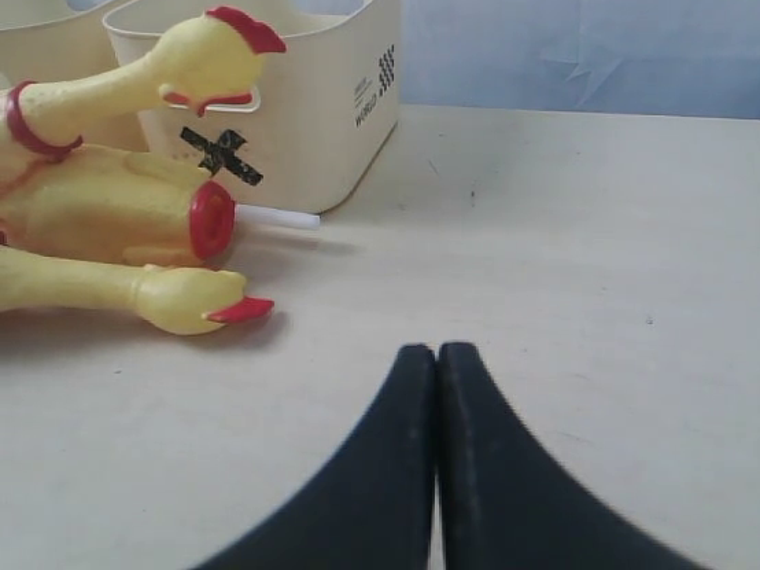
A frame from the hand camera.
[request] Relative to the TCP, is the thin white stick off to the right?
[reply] no
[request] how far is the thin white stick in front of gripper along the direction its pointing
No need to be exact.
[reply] Roughly 37cm ahead of the tips.
